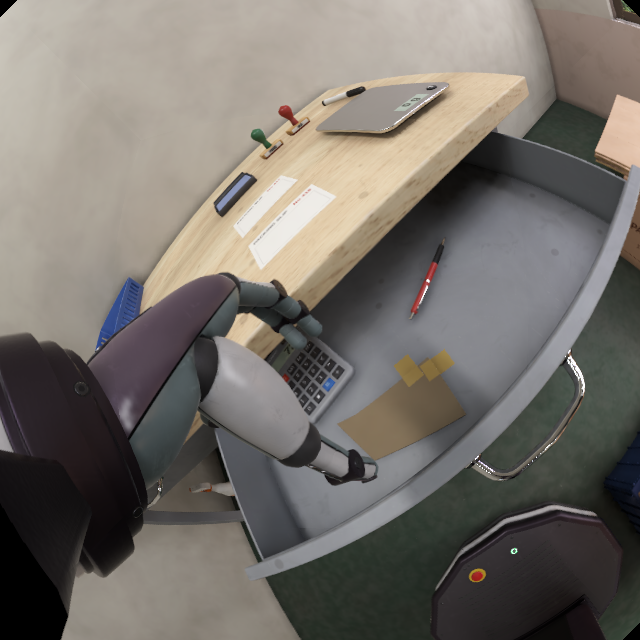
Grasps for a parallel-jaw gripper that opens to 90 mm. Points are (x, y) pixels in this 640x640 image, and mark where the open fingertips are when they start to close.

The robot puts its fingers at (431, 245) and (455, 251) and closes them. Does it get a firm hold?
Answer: No

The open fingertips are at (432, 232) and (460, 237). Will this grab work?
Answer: No

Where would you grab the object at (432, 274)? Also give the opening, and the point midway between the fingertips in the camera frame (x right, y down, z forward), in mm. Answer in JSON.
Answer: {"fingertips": [[421, 273], [441, 277]], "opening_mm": 32, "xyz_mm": [156, -62, 346]}

